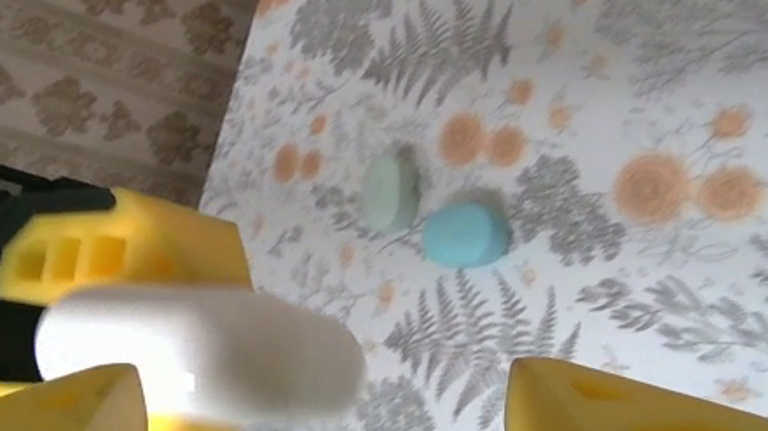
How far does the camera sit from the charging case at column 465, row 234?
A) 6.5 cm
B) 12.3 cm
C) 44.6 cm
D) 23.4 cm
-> C
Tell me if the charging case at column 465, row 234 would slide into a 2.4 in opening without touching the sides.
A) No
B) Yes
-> B
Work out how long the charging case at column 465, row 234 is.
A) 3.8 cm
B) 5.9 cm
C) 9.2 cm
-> B
